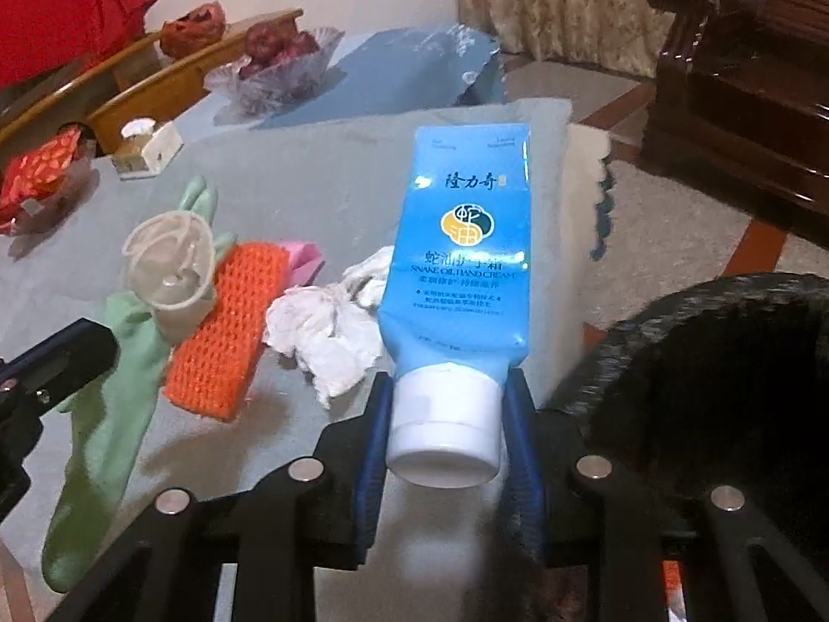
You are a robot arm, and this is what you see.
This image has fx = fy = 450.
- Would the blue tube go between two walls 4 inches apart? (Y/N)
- Y
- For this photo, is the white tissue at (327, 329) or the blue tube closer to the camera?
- the blue tube
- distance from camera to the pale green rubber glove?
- 5.0 inches
